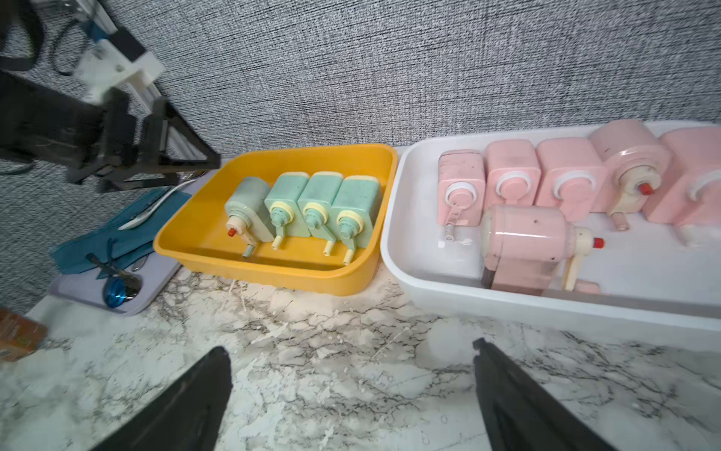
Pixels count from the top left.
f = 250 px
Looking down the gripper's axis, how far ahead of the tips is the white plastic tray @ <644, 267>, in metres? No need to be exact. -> Around 0.15 m.
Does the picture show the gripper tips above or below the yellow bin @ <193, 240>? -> Below.
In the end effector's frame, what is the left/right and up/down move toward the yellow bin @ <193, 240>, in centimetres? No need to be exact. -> 28 cm left; 14 cm down.
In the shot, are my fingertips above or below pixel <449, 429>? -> Above.
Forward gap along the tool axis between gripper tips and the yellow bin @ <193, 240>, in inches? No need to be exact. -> Around 12 in.
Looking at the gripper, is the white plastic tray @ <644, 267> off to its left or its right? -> Right.
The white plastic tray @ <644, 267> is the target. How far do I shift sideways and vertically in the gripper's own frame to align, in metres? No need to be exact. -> 0.30 m right; 0.07 m down.
